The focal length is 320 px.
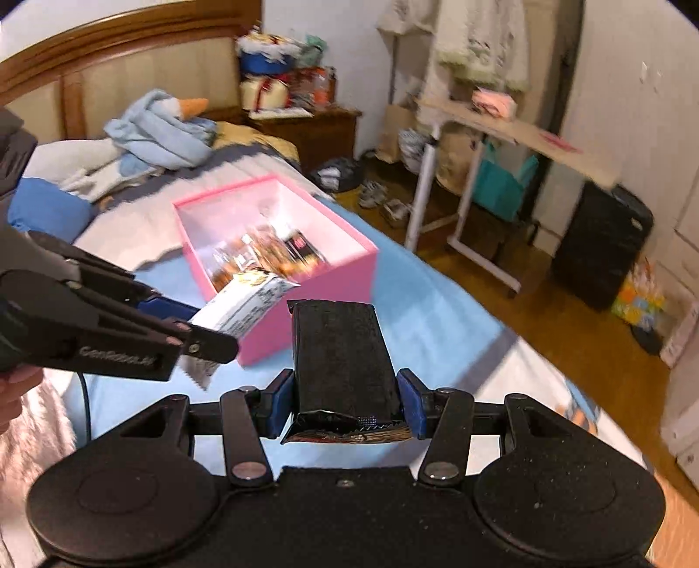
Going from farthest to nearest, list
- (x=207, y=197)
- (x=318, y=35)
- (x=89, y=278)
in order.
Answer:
(x=318, y=35) > (x=207, y=197) > (x=89, y=278)

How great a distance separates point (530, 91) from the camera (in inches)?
45.49

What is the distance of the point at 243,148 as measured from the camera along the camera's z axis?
93.1cm

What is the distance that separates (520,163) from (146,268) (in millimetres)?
1692

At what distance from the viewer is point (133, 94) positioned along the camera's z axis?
804 mm

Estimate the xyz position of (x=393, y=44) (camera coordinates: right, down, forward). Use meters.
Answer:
(0.271, -1.451, 1.380)

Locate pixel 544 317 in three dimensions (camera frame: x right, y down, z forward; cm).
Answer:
(80.2, 5.7, 113.1)

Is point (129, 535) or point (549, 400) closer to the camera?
point (129, 535)

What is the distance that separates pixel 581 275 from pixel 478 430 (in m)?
1.497

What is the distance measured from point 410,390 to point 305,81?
150.4 centimetres

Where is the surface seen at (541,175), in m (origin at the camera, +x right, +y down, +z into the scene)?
(0.957, -0.624, 1.280)

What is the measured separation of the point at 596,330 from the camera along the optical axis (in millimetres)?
1099

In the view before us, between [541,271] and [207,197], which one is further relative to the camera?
[541,271]

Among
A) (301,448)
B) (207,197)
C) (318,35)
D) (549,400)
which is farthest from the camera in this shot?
(318,35)

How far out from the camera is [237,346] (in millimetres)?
187

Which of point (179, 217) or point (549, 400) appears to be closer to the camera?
point (549, 400)

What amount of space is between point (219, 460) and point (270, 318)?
0.555ft

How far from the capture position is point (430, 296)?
1.655 feet

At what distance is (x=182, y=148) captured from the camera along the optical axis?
779 mm

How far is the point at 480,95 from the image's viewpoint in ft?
2.693

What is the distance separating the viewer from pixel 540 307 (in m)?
1.168

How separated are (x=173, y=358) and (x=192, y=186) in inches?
30.70

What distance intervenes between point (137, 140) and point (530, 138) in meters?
1.098
